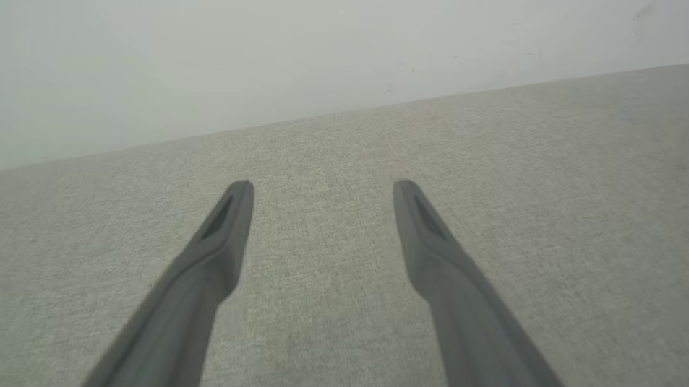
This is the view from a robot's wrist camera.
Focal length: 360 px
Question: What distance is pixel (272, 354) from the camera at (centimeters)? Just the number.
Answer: 16.3

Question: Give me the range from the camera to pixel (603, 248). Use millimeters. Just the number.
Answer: 197

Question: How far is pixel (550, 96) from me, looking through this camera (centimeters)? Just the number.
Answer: 36.3

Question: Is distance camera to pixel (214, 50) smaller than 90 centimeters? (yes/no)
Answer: yes

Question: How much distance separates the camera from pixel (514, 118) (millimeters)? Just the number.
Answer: 324

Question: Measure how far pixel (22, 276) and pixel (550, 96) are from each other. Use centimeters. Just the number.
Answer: 46.3

